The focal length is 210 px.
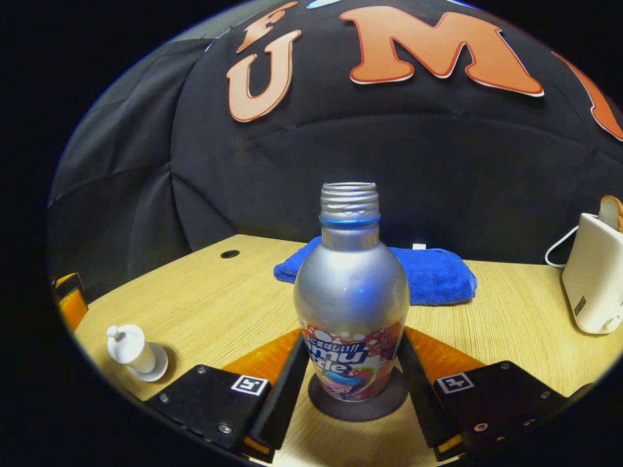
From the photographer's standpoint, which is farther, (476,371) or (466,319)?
(466,319)

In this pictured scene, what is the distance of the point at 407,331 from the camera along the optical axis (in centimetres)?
11.8

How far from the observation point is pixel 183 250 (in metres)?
0.787

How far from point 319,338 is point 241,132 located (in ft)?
1.944

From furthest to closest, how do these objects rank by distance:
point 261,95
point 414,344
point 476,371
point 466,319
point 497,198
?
1. point 261,95
2. point 497,198
3. point 466,319
4. point 414,344
5. point 476,371

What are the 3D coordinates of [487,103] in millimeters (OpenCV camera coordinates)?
(300, -283, 199)

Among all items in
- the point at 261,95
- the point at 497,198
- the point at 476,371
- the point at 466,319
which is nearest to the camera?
the point at 476,371

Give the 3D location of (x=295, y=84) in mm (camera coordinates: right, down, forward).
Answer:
(-61, -395, 370)

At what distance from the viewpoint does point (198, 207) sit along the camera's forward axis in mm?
725

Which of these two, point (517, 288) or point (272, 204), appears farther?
point (272, 204)

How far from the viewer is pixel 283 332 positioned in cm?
24.8

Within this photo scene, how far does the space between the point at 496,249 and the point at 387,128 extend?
14.38 inches

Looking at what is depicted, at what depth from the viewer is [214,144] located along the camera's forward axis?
0.567m

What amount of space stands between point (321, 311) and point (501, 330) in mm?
268

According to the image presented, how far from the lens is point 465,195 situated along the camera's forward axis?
1.015ft

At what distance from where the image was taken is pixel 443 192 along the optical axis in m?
0.332

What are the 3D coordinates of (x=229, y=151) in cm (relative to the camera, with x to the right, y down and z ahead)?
(-25.6, -27.4, 54.7)

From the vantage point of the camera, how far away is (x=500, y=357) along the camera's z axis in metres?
0.119

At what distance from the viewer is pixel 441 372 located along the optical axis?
0.065 m

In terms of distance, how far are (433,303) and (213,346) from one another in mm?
319

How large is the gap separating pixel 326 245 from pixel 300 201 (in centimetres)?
42.7

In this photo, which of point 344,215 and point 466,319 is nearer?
point 344,215

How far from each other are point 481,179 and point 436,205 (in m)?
0.112
